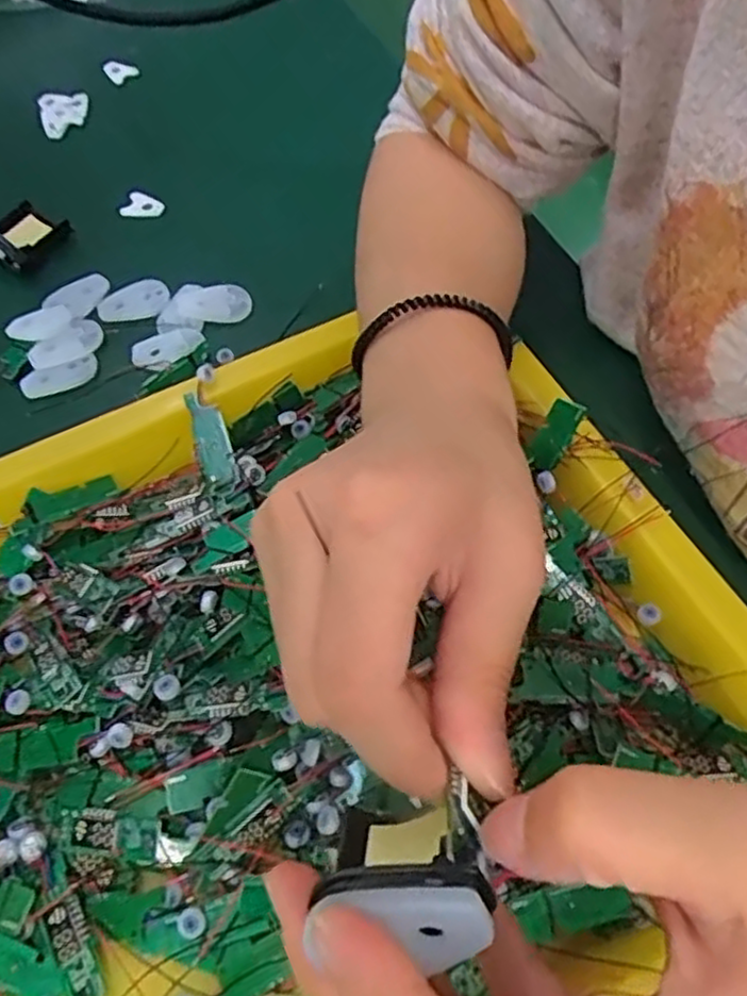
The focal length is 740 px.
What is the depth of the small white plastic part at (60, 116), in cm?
46.7
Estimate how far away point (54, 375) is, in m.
0.35
